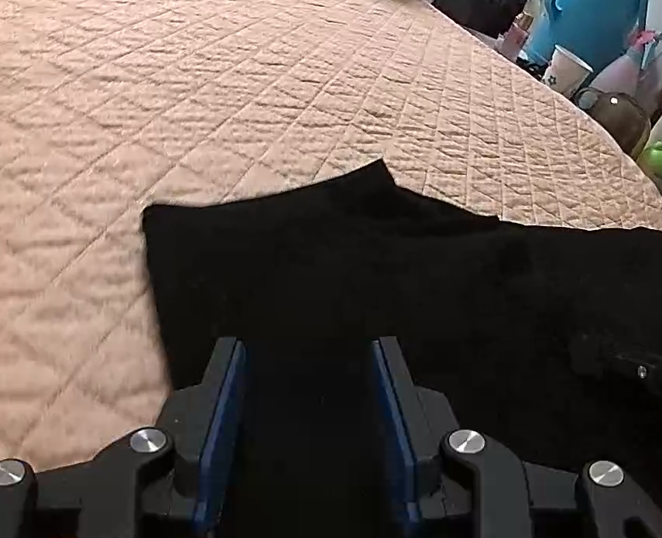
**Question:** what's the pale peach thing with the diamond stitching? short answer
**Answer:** a quilted bed cover

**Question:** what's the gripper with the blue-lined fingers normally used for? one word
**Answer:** grasping

**Question:** what is distance of the spot at (x=425, y=162) to the camera
Tell me briefly.
**Answer:** Approximately 31.7 centimeters.

**Question:** In terms of distance to the camera, which is greater: the spot at (x=89, y=349) or the spot at (x=171, y=229)? Tell me briefly.
**Answer:** My answer is the spot at (x=171, y=229).

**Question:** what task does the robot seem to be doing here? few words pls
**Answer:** handling or folding black cloth

**Question:** does the peach quilted bed @ (x=1, y=126) sit closer to the lens than the spot at (x=142, y=484) does
Yes or no?
**Answer:** no

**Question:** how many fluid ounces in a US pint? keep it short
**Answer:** 16 fluid ounces

**Question:** Find the depth of the spot at (x=329, y=292). Tell me briefly.
**Answer:** I'd estimate 18.4 centimeters.

